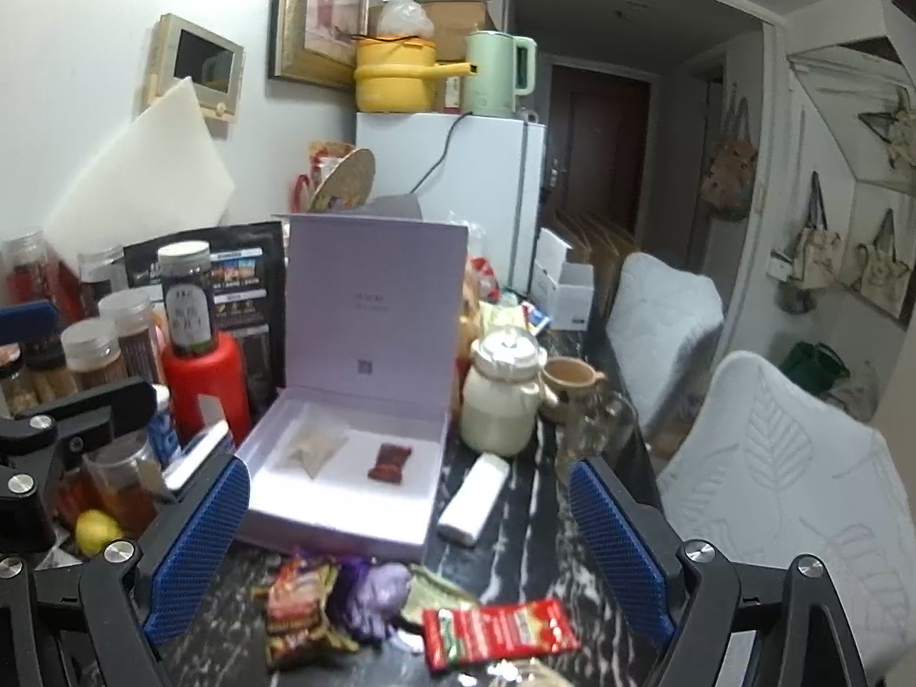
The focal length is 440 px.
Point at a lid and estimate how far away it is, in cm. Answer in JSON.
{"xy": [508, 354], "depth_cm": 49.6}
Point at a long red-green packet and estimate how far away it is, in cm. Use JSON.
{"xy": [511, 631], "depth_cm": 30.9}
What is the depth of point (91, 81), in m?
0.388
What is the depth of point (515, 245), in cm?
114.0
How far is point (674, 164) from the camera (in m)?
2.845
